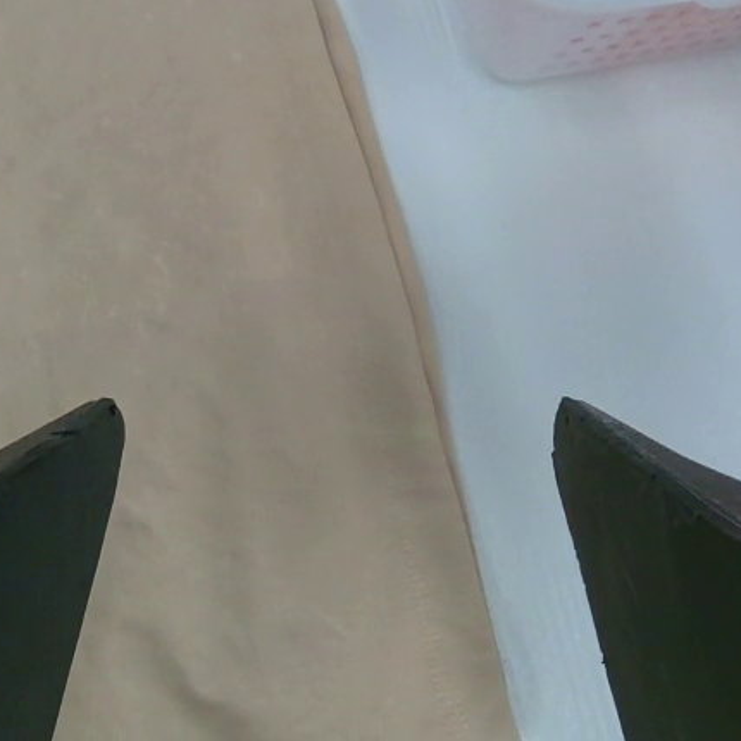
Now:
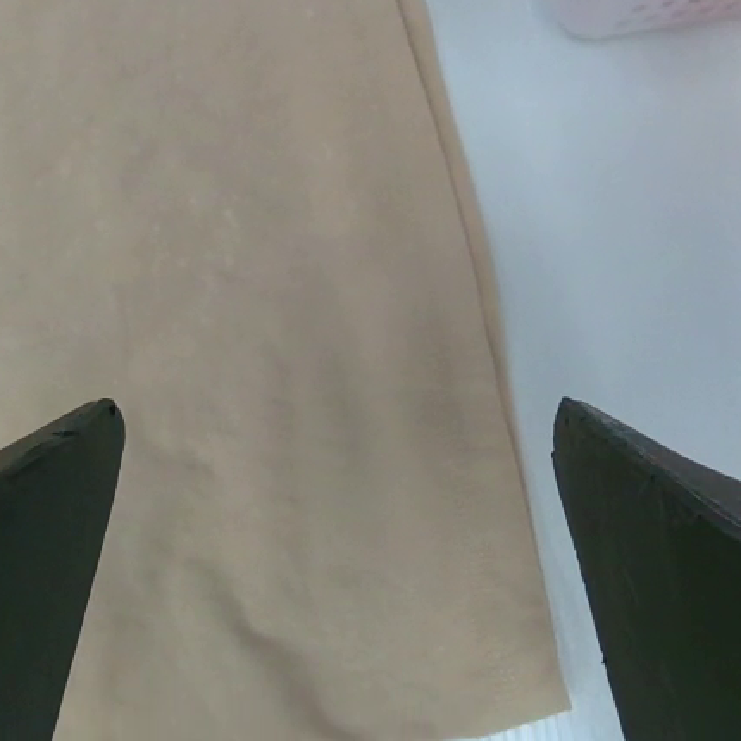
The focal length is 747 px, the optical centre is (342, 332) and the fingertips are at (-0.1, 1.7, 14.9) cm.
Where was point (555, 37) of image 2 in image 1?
[481, 79]
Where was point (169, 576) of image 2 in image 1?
[107, 643]
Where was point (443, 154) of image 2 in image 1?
[375, 195]
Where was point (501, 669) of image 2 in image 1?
[453, 717]
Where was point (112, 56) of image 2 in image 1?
[33, 99]
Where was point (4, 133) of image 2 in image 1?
out of view
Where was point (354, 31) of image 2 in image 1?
[283, 75]
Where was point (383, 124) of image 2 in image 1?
[315, 167]
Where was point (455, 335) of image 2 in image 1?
[394, 377]
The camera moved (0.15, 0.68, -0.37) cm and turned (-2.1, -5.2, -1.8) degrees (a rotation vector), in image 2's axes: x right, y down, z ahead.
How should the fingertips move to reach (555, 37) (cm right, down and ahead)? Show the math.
Same point in image 1: (481, 79)
Lens distortion: small, but the shift is too small to rely on once the turn is undone
Depth: about 30.2 cm
Right of the camera = (x - centre x) * depth / focal length = (555 - 342) * 30.2 / 747 = 8.6 cm
Down from the camera = (y - centre y) * depth / focal length = (37 - 332) * 30.2 / 747 = -11.9 cm
Offset = (right, down, depth) - fingertips = (8.6, -11.9, 30.2) - (-0.1, 1.7, 14.9) = (8.7, -13.6, 15.3) cm
Between the fingers? no
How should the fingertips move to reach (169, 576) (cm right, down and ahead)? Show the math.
Same point in image 1: (107, 643)
Lens distortion: small, but the shift is too small to rely on once the turn is undone
Depth: about 26.3 cm
Right of the camera = (x - centre x) * depth / focal length = (169 - 342) * 26.3 / 747 = -6.1 cm
Down from the camera = (y - centre y) * depth / focal length = (576 - 332) * 26.3 / 747 = 8.6 cm
Offset = (right, down, depth) - fingertips = (-6.1, 8.6, 26.3) - (-0.1, 1.7, 14.9) = (-6.0, 6.9, 11.4) cm
Between the fingers? no
